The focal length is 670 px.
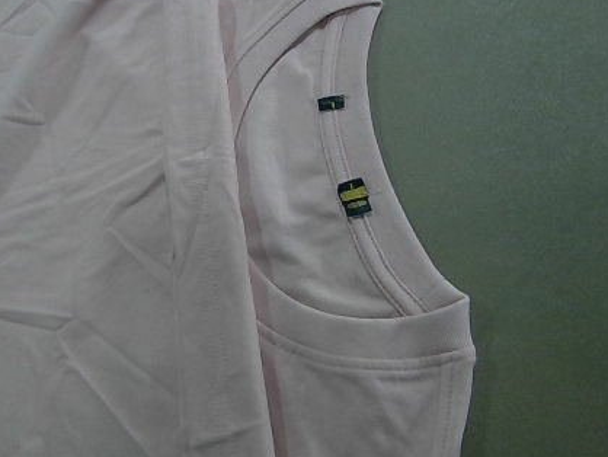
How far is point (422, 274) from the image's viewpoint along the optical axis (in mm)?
285

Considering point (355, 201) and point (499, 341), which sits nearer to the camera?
point (499, 341)

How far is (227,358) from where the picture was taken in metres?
0.289

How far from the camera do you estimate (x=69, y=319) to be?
1.024 feet

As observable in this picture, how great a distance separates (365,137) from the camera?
1.018 ft

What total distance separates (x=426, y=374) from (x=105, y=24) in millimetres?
253

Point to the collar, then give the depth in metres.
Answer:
(361, 223), 0.297 metres

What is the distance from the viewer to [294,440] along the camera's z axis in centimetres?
27.5

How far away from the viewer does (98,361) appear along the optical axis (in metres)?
0.302

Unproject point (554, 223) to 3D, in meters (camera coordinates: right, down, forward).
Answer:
(0.101, -0.002, 0.281)

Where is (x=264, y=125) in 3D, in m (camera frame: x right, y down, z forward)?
(-0.019, -0.050, 0.324)

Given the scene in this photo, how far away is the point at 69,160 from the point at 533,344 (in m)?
0.236

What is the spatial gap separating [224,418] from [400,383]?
0.074 m

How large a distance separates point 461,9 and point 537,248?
0.396ft

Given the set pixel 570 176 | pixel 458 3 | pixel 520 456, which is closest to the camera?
pixel 520 456

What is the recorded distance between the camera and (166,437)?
0.285 meters

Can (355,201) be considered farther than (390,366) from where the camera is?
Yes

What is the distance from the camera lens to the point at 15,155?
35.0 cm
